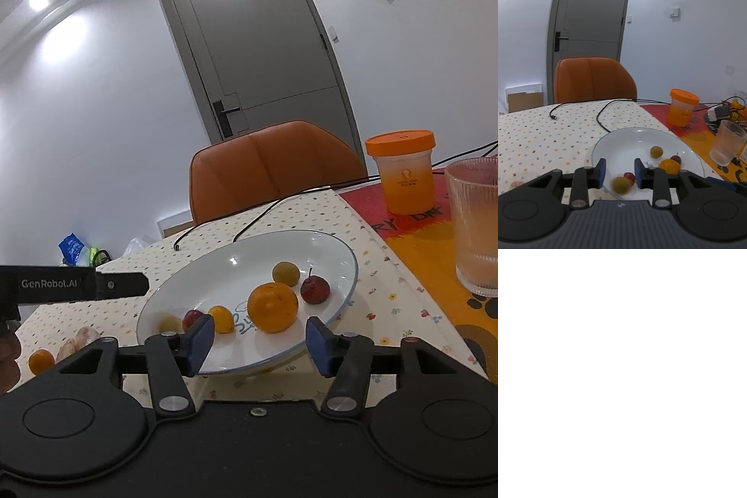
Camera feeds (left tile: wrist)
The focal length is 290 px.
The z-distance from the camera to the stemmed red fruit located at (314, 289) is 0.23 metres.
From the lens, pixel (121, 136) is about 1.62 metres away.
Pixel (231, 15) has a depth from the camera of 1.30 metres.
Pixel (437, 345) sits 0.15 metres from the camera.
